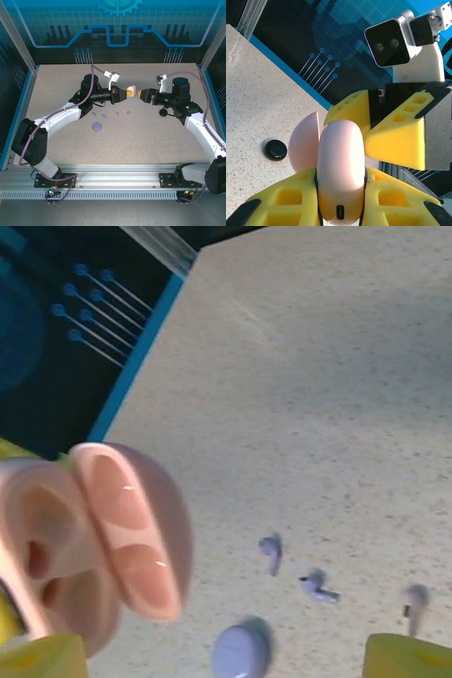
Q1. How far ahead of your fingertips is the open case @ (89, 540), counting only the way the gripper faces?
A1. Around 0.031 m

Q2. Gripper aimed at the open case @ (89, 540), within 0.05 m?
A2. Yes

